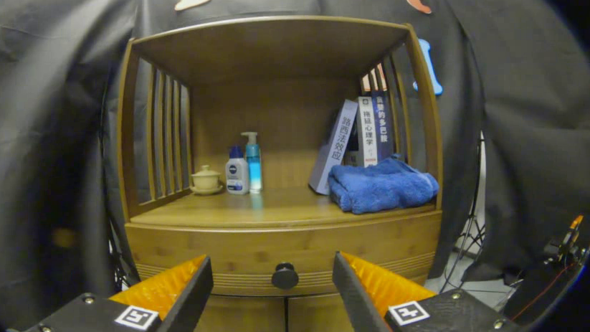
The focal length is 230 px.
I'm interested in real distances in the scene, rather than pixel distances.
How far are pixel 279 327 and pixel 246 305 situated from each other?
0.089 metres

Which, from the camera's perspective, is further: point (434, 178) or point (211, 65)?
point (211, 65)

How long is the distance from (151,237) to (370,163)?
1.573ft

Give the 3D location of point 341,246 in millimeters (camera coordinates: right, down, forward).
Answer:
(72, 138, 331)

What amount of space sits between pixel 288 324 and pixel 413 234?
0.949 ft

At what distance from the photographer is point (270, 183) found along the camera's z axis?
0.687 meters

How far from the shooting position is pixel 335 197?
0.424 meters

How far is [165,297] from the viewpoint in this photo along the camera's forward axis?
0.263ft

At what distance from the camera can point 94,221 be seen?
21.05 inches

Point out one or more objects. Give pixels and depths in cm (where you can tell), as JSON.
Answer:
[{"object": "folded blue towel", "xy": [381, 185], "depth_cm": 34.9}, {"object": "small lidded cup", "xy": [206, 179], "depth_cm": 57.4}, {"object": "blue pump bottle", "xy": [252, 162], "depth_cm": 60.9}, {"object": "closed drawer", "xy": [240, 250], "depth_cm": 32.1}, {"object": "dark round knob", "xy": [284, 276], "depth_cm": 29.0}, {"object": "stand", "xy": [548, 275]}]

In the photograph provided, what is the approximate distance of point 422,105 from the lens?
380 mm

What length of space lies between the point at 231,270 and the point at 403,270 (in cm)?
29.0

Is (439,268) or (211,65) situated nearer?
(211,65)

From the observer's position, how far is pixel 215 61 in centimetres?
48.5

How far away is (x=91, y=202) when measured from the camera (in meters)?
0.539

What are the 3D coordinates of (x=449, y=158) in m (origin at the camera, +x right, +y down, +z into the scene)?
(0.657, -0.038, 0.838)

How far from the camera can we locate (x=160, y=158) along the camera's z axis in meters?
0.461

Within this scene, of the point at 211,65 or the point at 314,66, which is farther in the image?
the point at 314,66
